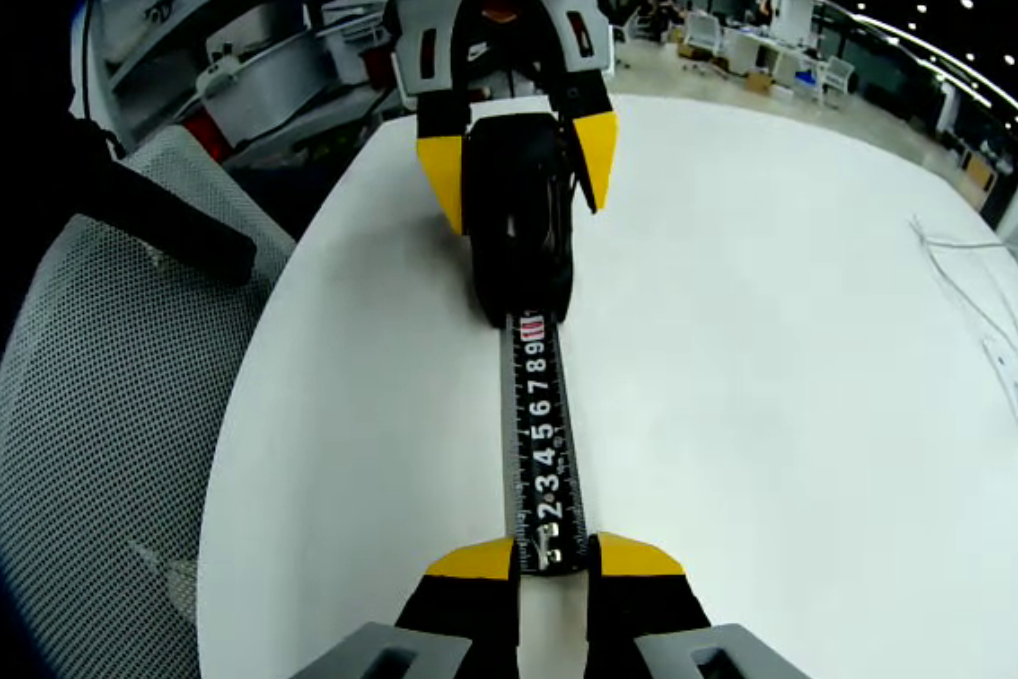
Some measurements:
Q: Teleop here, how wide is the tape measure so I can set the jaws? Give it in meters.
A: 0.023
